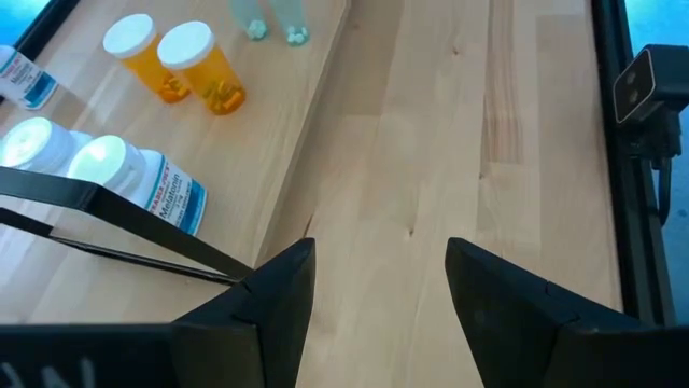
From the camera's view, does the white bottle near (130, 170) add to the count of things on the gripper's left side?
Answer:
Yes
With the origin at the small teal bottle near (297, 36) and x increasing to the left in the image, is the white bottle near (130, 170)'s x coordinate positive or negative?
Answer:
Positive
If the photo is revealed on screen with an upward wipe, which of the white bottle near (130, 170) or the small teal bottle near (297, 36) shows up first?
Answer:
The white bottle
